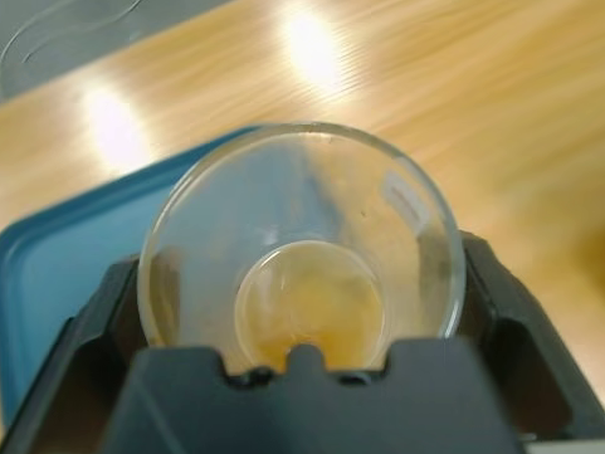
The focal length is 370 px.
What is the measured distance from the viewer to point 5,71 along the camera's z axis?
1.560 metres

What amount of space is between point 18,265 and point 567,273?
36.4 cm

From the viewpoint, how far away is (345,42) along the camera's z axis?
32.1 cm

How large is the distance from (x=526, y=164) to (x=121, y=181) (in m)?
0.279

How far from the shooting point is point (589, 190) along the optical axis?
0.242m

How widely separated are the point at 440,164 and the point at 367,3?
6.62 inches

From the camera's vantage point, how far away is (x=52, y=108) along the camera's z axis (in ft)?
1.070

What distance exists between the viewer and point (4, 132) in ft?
1.053

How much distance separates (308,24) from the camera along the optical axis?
0.334 metres

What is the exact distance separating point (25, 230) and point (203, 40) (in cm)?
21.1

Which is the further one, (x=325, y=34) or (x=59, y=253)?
(x=325, y=34)

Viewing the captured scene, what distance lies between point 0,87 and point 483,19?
1851 mm

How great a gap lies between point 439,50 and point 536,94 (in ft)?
0.259

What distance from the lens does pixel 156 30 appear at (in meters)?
1.529

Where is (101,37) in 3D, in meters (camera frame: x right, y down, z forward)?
(-0.802, -0.752, 1.563)

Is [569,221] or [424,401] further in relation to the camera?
[569,221]

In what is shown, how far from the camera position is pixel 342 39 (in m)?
0.323

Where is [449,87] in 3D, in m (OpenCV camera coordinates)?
(0.109, -0.103, 0.291)

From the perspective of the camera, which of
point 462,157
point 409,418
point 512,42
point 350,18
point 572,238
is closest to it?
point 409,418

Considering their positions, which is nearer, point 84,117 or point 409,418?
point 409,418

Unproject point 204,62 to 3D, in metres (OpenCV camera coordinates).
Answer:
(-0.082, -0.137, 0.329)

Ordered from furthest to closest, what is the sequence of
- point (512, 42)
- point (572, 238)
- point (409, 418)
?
1. point (512, 42)
2. point (572, 238)
3. point (409, 418)

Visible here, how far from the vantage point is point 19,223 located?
0.872ft
